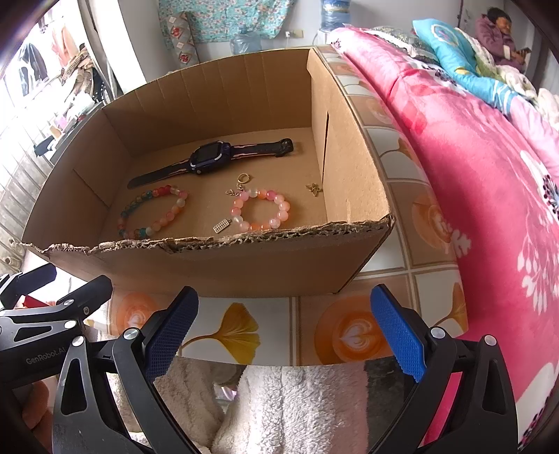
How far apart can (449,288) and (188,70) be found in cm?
35.4

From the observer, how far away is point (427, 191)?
0.198 meters

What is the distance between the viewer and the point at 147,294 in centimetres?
17.1

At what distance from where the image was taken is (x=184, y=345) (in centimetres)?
14.8

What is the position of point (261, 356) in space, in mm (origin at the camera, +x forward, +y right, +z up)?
(143, -18, -98)

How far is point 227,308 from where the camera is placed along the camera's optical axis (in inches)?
6.42

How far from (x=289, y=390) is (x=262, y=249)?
0.176 metres

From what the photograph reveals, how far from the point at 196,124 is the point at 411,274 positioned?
0.999ft

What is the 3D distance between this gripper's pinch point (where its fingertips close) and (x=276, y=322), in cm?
4.5

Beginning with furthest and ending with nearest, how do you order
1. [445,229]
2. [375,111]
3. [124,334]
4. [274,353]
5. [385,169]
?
[375,111], [385,169], [445,229], [274,353], [124,334]

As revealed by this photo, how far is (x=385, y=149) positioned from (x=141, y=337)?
278 mm

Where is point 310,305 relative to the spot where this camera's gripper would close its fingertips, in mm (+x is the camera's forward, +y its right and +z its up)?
(30, 19, -23)

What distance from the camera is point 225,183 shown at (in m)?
0.225

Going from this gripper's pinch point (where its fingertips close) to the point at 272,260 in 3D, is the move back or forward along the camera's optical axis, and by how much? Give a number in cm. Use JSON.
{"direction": "back", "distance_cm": 4.6}

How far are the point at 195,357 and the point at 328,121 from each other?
214mm

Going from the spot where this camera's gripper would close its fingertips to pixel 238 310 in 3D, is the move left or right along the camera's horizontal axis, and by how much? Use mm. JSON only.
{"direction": "left", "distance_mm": 39}

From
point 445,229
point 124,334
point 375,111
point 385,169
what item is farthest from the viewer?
point 375,111

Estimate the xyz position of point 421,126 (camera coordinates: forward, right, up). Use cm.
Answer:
(26.4, 22.0, 16.5)

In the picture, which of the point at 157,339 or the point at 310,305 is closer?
the point at 157,339

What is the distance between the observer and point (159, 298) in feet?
0.555

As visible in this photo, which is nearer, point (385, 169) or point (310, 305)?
point (310, 305)

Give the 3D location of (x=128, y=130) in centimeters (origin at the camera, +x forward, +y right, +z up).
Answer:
(23.2, -23.2, 14.7)

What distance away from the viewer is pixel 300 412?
0.150 m

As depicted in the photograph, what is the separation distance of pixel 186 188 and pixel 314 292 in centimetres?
18.1

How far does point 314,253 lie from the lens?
78 mm

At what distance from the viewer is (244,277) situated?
0.352 feet
